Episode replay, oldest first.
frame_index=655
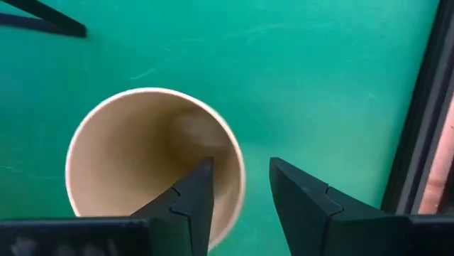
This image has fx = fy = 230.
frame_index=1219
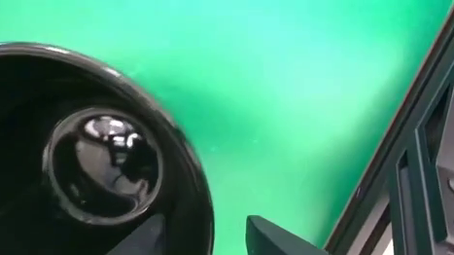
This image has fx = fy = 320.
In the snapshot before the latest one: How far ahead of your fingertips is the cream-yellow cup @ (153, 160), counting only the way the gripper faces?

Roughly 5.9 cm.

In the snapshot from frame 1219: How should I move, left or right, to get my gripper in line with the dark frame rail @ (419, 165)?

right

